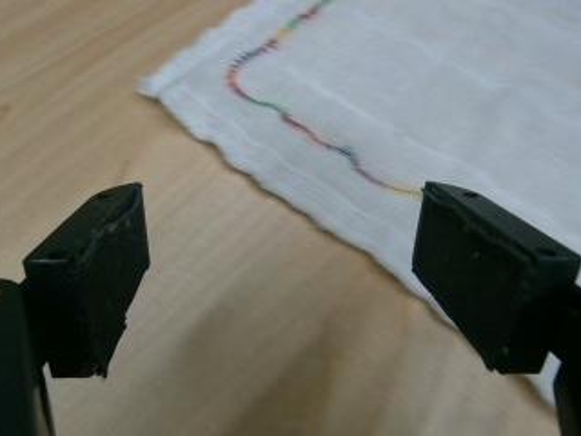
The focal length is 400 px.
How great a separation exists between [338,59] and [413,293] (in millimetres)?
111

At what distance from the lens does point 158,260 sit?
0.434ft

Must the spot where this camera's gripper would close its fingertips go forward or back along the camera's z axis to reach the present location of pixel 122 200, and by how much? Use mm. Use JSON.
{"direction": "back", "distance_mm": 24}

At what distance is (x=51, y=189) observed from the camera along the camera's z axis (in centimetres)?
14.2

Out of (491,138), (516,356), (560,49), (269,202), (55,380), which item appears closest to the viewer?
(516,356)

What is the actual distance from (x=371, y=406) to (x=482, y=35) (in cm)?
17.6

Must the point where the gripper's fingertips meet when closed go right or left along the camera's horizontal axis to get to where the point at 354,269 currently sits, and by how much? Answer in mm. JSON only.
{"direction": "right", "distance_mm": 21}

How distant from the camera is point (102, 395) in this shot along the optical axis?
112 millimetres

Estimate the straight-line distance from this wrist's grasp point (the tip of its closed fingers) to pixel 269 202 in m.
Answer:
0.035

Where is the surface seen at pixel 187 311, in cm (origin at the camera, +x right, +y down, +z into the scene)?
(-3.3, 3.0, 12.5)

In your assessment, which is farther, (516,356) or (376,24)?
(376,24)

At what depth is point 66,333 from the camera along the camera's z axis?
2.69 inches

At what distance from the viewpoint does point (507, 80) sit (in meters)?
0.182

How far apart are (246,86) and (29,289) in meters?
0.130

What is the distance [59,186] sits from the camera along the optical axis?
0.470 ft

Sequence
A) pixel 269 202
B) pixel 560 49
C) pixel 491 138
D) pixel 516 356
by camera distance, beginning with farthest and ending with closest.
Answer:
pixel 560 49, pixel 491 138, pixel 269 202, pixel 516 356

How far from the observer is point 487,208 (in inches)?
3.51

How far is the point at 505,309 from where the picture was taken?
7.8 centimetres

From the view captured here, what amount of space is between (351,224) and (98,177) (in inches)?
3.82

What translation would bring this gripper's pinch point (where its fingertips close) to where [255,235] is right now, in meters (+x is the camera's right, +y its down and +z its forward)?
(-0.013, 0.004, 0.027)

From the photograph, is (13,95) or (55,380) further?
(13,95)

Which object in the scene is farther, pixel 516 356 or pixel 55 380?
pixel 55 380

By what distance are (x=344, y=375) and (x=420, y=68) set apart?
0.451ft

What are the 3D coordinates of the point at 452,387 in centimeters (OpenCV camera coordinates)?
(4.8, 5.0, 12.0)

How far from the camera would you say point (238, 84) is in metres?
0.172

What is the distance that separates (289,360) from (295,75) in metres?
0.121

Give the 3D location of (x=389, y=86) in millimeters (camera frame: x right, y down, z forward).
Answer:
(43, -58, 176)
